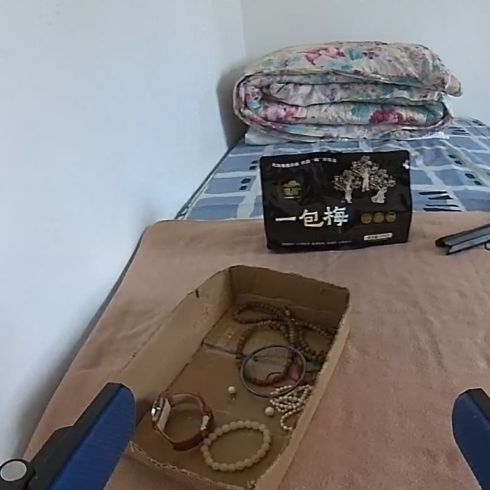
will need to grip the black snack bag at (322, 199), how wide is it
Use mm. approx. 147mm
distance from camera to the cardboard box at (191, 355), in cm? approx. 43.2cm
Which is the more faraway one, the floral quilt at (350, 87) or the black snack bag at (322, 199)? the floral quilt
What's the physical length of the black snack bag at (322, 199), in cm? approx. 22.8cm
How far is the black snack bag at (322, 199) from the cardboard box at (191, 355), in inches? approx. 11.9in
